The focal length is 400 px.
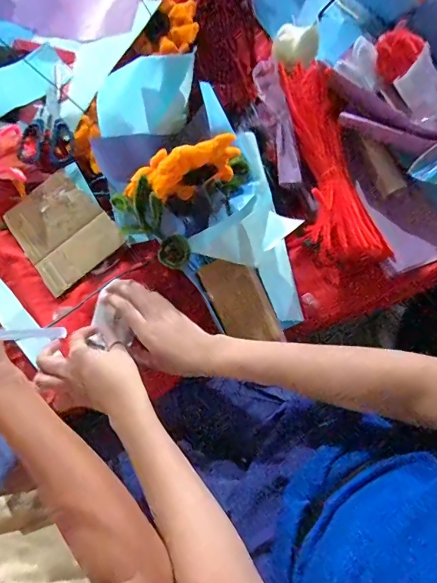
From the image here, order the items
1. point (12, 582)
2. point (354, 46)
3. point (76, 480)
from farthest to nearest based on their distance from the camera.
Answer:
1. point (354, 46)
2. point (12, 582)
3. point (76, 480)

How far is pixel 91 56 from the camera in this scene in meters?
0.621

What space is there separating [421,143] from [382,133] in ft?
0.170

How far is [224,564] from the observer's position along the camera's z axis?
326 millimetres

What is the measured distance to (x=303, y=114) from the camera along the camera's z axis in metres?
0.556

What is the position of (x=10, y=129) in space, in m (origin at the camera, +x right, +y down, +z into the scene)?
(-0.288, -0.224, 0.560)

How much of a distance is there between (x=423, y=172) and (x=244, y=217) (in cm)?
25.1

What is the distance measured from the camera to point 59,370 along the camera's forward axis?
43.6cm

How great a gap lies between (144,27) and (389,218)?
458 mm

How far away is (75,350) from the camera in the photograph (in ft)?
1.419

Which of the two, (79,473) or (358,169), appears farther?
(358,169)

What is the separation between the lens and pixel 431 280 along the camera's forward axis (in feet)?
1.807

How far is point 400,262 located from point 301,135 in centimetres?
22.4

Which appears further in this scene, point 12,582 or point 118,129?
point 118,129

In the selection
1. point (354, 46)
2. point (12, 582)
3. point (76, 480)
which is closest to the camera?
point (76, 480)

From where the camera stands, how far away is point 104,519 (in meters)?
0.312

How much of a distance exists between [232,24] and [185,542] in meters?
0.674

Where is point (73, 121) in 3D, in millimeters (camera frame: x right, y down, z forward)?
(-212, -250, 593)

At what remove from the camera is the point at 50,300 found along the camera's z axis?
558mm

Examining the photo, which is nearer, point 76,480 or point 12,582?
point 76,480

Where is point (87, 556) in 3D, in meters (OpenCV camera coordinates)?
(-0.099, 0.200, 0.306)

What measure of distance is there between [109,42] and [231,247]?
407 millimetres

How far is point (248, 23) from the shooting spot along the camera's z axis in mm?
616
